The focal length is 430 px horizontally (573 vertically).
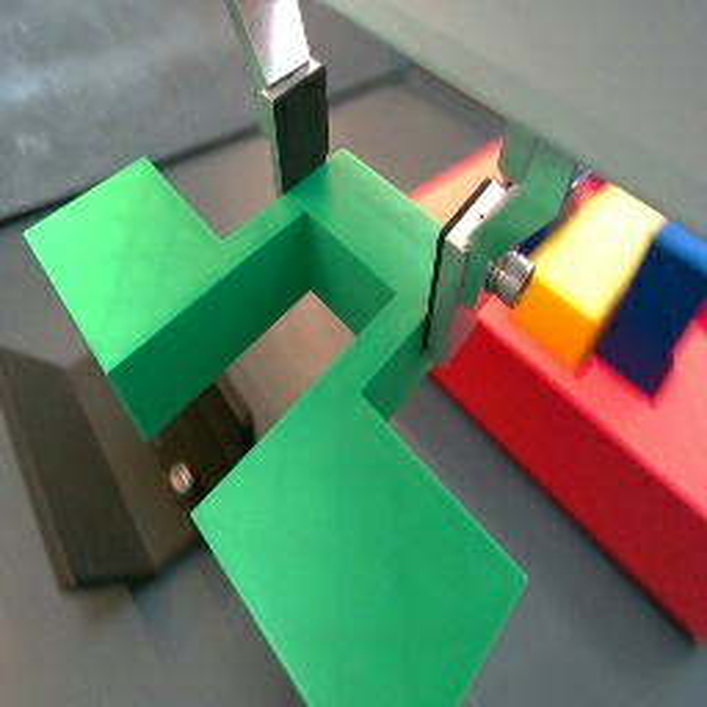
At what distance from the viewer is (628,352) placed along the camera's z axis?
0.210 metres

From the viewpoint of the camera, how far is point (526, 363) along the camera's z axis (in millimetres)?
219

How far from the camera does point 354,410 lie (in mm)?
117

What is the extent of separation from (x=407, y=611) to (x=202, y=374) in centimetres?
9.6

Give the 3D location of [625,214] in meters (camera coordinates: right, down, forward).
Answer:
(0.164, -0.061, 0.251)

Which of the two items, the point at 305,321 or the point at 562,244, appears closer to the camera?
the point at 562,244

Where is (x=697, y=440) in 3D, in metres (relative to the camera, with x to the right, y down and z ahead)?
(0.163, 0.031, 0.198)

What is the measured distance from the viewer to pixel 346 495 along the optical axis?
0.106m

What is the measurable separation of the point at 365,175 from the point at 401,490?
3.80 inches

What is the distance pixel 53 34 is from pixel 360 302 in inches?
14.37

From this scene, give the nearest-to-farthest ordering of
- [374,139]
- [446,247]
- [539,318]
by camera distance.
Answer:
[446,247] → [539,318] → [374,139]

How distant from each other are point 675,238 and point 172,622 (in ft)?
0.833

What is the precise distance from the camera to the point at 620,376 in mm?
217

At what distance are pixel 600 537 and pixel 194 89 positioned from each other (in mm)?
423

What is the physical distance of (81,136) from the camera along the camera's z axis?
356 millimetres

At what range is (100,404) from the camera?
24.1 cm

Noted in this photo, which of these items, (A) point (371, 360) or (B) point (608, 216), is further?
(B) point (608, 216)

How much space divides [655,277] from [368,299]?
5.39 inches

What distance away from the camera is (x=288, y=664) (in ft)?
0.306

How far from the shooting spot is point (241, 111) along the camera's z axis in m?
0.432

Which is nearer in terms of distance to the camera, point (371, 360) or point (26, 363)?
point (371, 360)

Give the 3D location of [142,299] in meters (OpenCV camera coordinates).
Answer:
(-0.067, -0.013, 0.140)

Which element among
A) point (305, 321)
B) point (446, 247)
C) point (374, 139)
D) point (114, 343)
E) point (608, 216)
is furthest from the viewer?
point (374, 139)
